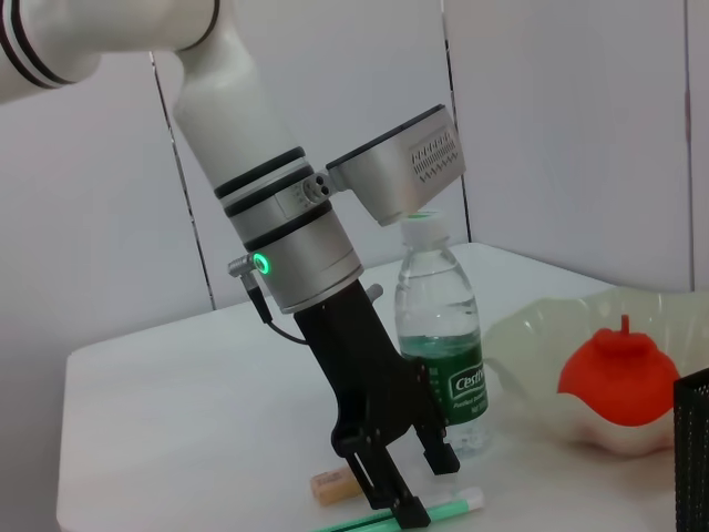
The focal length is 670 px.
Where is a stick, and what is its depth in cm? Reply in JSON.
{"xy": [443, 508], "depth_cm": 42.5}
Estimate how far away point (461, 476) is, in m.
0.469
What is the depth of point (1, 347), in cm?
84.7
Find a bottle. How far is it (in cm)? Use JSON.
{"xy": [441, 333], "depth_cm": 46.1}
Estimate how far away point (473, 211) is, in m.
1.021
